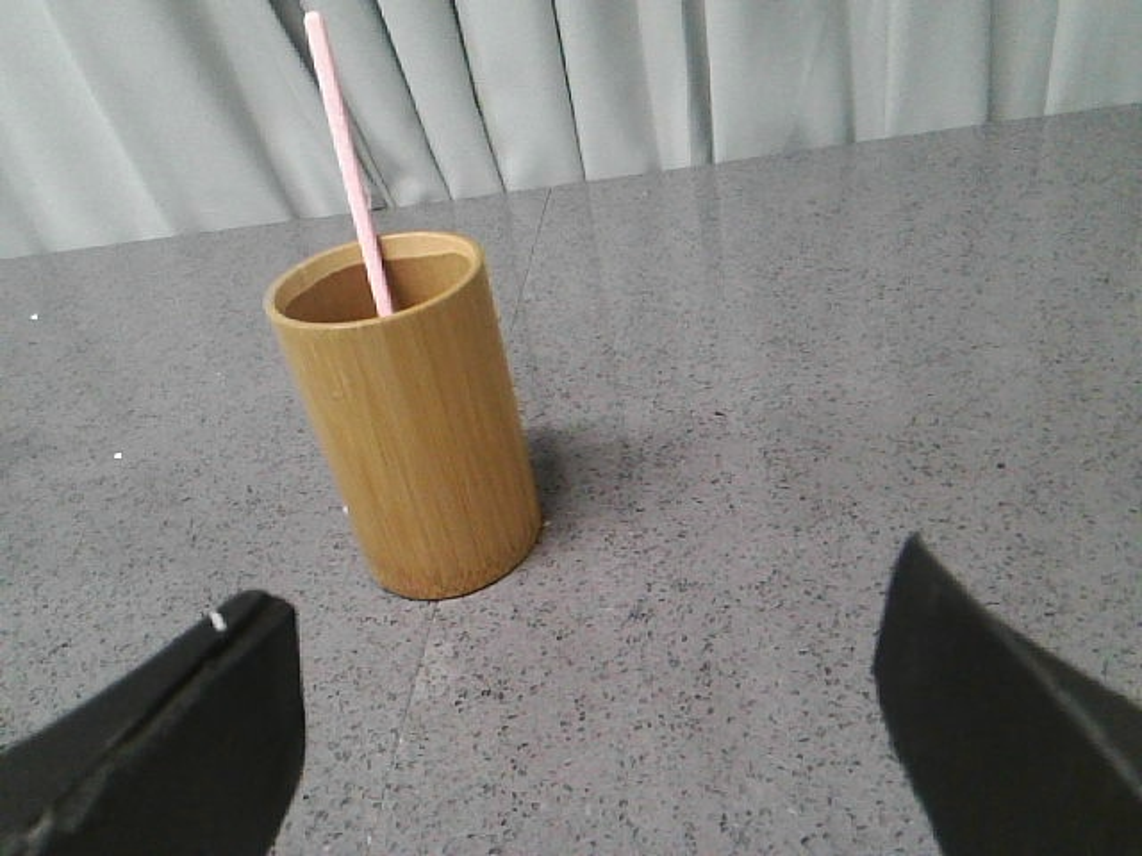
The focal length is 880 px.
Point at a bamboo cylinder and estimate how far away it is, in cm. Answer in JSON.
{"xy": [405, 391], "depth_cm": 30.9}
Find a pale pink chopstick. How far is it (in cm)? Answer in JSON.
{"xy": [339, 129], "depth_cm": 33.1}
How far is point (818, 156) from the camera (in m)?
0.713
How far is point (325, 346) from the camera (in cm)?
30.0
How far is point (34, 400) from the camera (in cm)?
58.4
